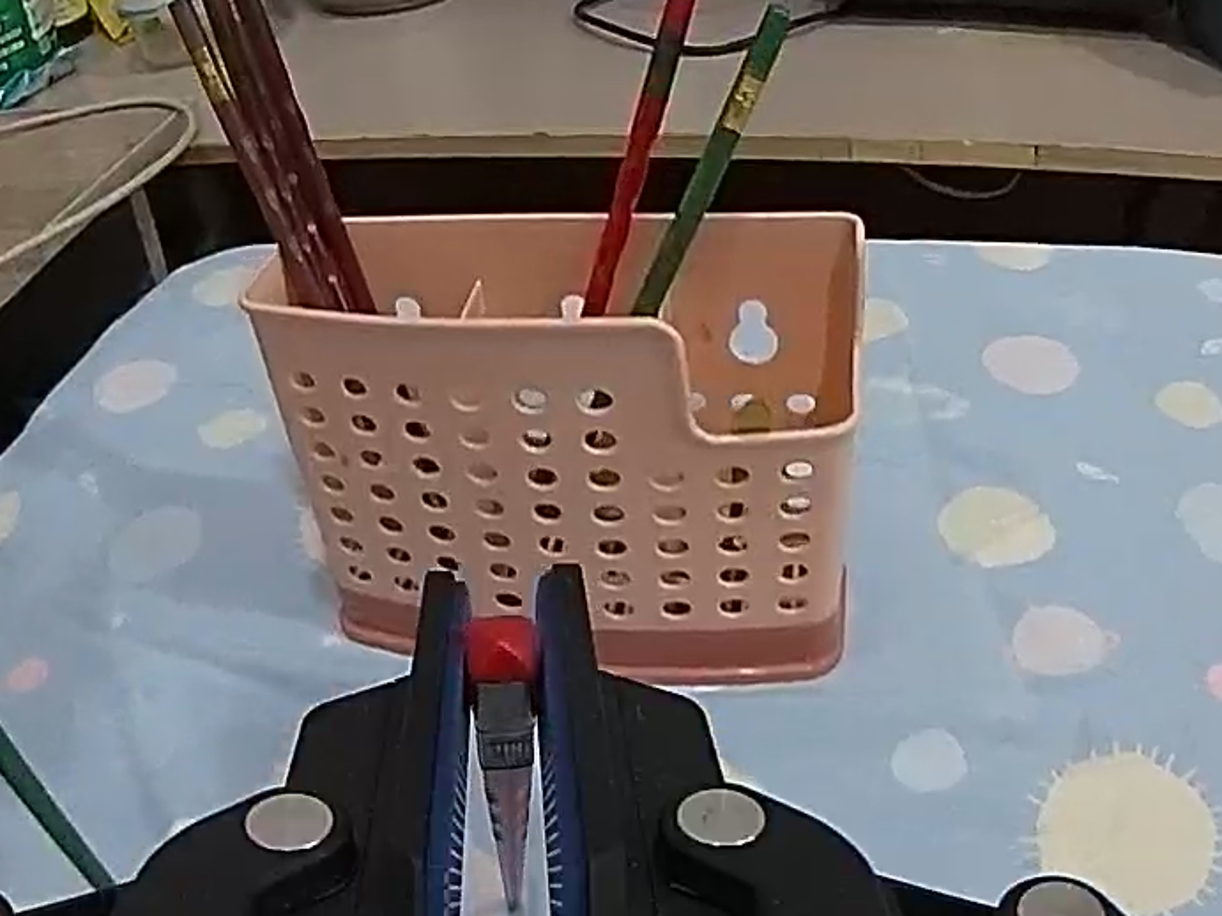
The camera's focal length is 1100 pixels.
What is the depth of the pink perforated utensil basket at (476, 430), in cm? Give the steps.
Real span ≈ 17.7 cm
Opposite edges: (292, 447), (851, 447)
Span in pixels = 851 − 292 = 559 px
Depth = focal length × real span ÷ span in pixels = 1100 × 17.7 ÷ 559 = 34.8 cm
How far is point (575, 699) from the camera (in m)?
0.098
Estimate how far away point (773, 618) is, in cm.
34.6
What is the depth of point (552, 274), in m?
0.362
